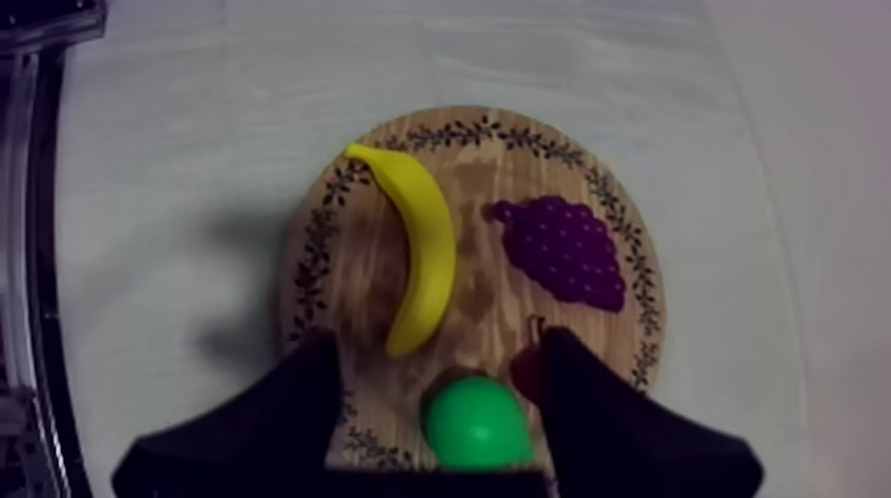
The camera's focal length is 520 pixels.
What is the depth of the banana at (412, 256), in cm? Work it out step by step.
Physical span ≈ 12.6 cm
Endpoints: (391, 151), (429, 337)
Apparent span = sqrt((429 - 391)^2 + (337 - 151)^2) = 190 px
Depth = focal length * physical span / apparent span = 520 * 12.6 / 190 = 34.5 cm
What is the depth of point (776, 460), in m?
0.45
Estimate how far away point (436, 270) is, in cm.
32.7
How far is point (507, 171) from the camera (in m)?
0.40
